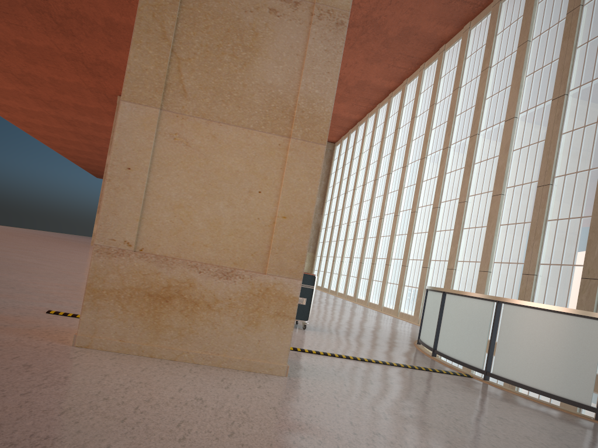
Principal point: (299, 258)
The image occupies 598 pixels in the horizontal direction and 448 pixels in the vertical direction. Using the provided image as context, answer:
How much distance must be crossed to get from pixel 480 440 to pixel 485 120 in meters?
23.0

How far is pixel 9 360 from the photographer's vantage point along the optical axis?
5.94m

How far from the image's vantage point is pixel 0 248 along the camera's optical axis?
25.1 m

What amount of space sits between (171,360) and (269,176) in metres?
3.04

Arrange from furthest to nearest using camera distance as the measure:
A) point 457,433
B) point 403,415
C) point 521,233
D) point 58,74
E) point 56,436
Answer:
point 58,74
point 521,233
point 403,415
point 457,433
point 56,436

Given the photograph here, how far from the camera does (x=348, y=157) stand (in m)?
54.7

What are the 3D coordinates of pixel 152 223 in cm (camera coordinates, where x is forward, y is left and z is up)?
(741, 211, 50)

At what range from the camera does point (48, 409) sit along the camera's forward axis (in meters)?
4.58

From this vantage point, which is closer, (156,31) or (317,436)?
(317,436)

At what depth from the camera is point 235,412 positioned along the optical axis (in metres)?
5.50

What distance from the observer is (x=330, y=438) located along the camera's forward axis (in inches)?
204

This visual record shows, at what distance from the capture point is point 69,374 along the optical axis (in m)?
5.78

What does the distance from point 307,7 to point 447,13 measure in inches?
994

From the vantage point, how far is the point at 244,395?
6.22 m

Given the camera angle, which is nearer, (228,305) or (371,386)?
(228,305)

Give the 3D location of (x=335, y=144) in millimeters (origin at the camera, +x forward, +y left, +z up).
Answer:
(62435, -4410, 13654)

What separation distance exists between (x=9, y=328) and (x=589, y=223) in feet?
56.6

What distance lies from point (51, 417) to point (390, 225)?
34.5m

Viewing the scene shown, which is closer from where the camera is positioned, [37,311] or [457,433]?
[457,433]

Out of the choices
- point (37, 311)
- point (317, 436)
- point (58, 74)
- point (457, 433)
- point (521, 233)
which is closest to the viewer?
point (317, 436)

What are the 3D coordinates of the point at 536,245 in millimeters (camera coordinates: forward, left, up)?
(19788, -9090, 459)

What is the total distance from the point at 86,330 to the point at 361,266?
36.1 metres

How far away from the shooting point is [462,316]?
38.8 feet
